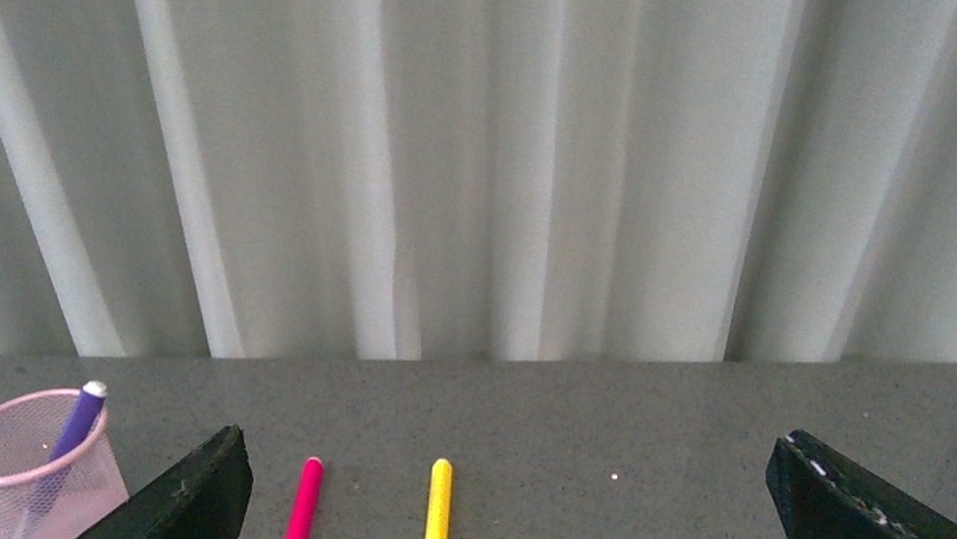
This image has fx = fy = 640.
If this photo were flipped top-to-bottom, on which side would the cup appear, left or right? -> Left
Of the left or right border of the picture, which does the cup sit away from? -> Right
